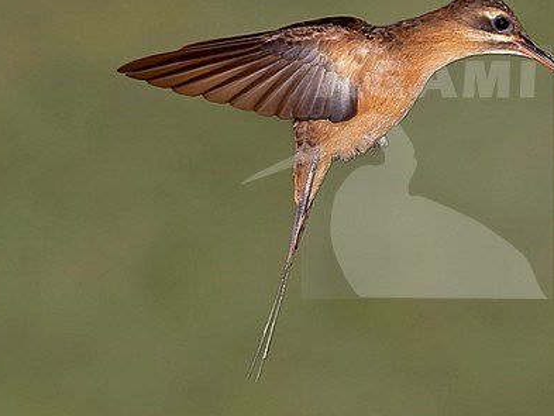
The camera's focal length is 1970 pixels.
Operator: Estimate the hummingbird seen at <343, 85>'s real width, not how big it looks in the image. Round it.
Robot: The hummingbird seen at <343, 85>: about 0.09 m.
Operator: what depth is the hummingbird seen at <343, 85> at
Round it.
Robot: Close to 0.45 m.
